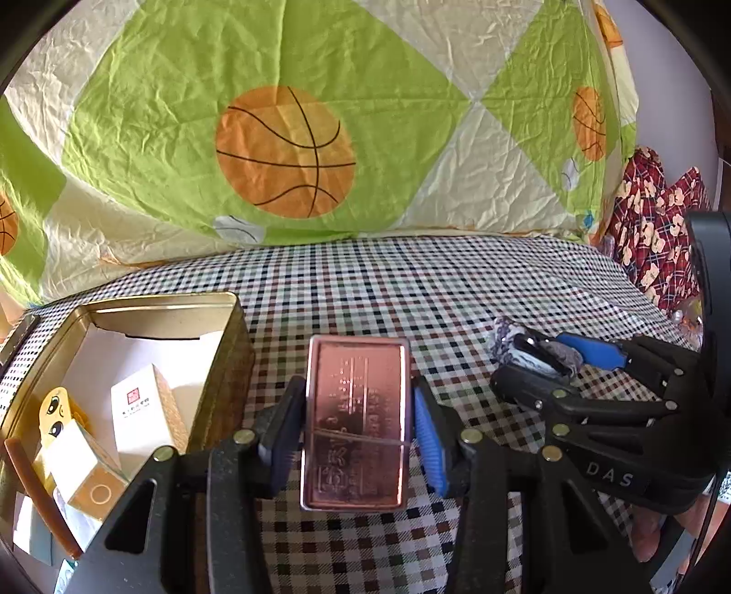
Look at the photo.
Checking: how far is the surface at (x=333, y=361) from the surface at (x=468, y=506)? 75 millimeters.
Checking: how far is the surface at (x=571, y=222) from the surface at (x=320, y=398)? 576 millimeters.
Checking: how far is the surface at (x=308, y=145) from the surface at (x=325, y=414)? 273 millimeters.
